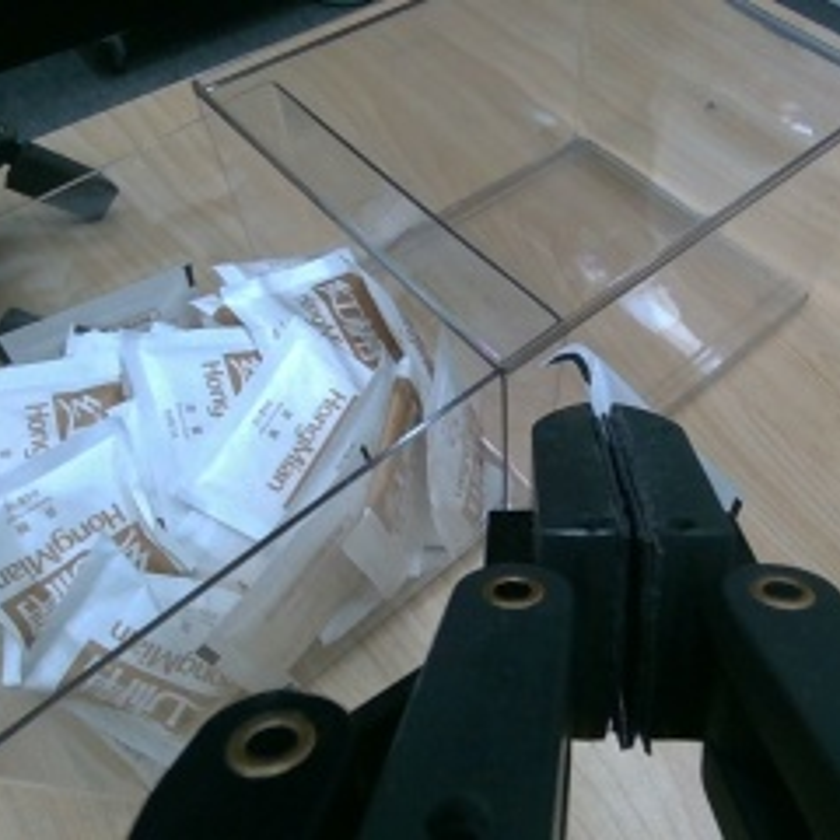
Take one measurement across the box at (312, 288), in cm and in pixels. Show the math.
Physical size ≈ 17.4 cm
Edges: (201, 98), (467, 554)
Size in pixels = √((467 − 201)² + (554 − 98)²) = 528 px
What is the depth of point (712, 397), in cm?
31.9
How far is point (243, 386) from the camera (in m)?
0.243
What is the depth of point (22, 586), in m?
0.195
